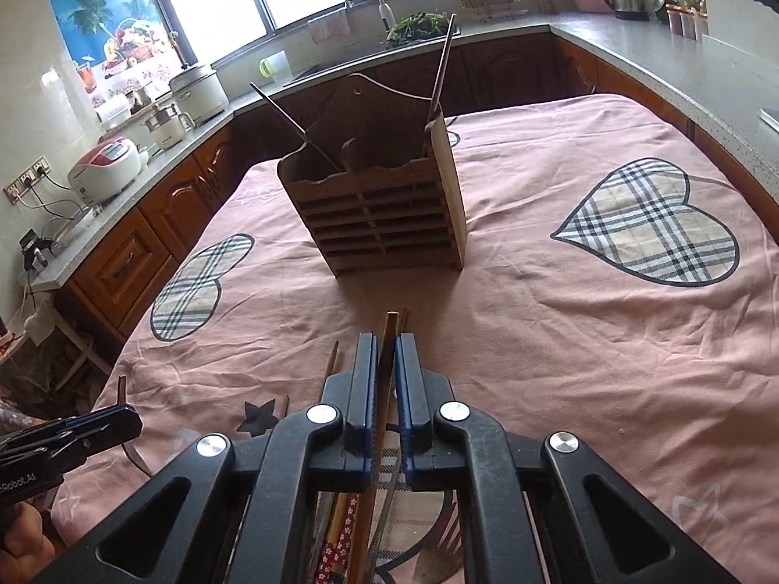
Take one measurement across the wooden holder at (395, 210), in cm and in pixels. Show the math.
Real size ≈ 18.5 cm
Edges: (365, 77), (375, 268)
Apparent size = √((375 − 365)² + (268 − 77)²) = 191 px
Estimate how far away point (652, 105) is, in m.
0.475
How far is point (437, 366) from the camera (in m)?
0.257
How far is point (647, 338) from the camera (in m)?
0.203
